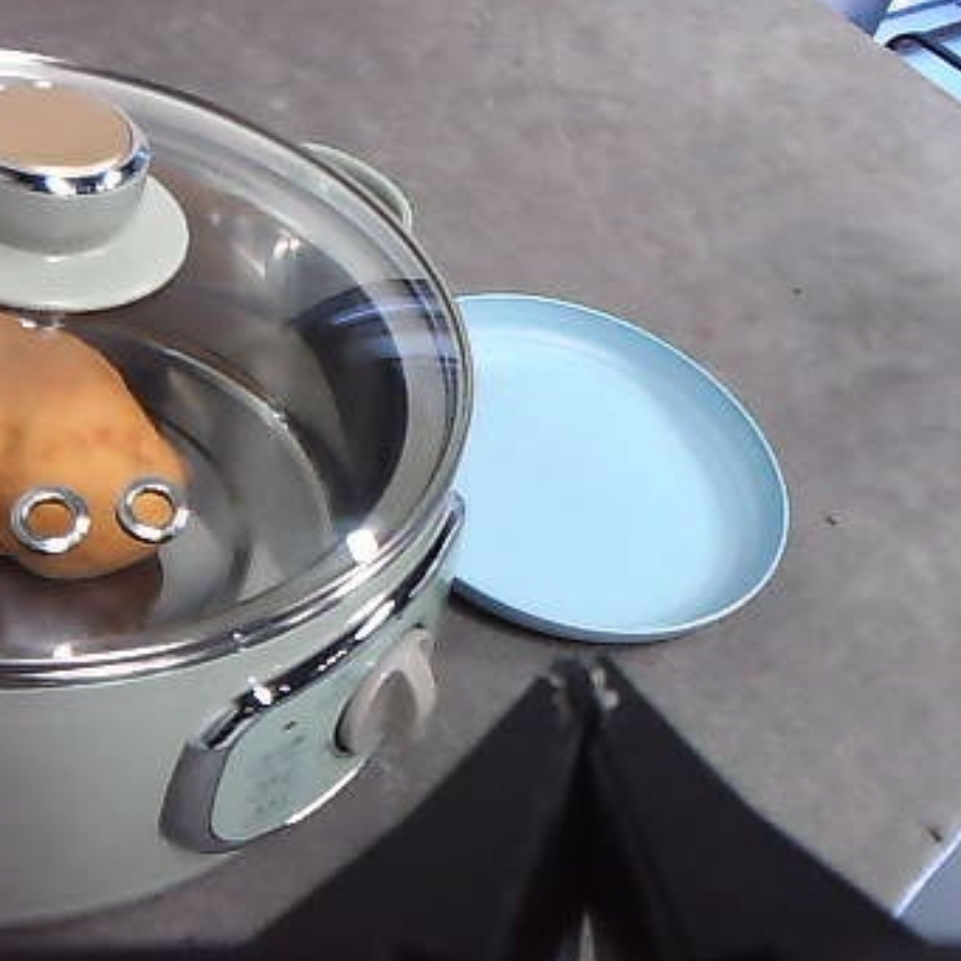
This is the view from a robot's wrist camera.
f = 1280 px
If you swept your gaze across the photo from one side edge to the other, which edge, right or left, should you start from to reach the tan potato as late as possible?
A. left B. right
B. right

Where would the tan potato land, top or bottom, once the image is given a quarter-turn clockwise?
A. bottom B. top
B. top

